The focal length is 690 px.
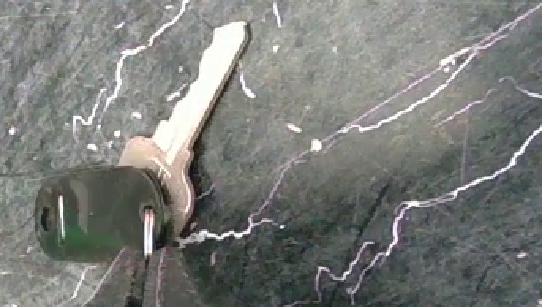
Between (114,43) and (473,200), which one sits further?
(114,43)

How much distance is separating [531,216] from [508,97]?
20 millimetres

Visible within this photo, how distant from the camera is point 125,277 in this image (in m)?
0.12

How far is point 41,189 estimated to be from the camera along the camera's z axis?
164mm

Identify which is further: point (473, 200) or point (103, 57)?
point (103, 57)

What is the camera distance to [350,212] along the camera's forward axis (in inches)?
5.20

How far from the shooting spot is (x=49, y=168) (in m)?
0.17

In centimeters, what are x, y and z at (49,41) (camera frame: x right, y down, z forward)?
(-5.5, -2.7, 16.4)

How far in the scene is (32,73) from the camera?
0.17 metres

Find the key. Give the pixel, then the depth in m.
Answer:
(165,147), 0.150 m

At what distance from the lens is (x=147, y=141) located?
0.15 metres

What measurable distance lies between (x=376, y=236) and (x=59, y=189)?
77 millimetres

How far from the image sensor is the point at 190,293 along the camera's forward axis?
11.0 cm

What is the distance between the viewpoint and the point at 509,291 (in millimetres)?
120

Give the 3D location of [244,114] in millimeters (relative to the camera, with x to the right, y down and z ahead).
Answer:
(-6, -8, 140)

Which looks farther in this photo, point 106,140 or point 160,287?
point 106,140

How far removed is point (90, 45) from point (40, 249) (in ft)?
0.19

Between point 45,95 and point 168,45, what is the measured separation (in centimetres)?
4.2
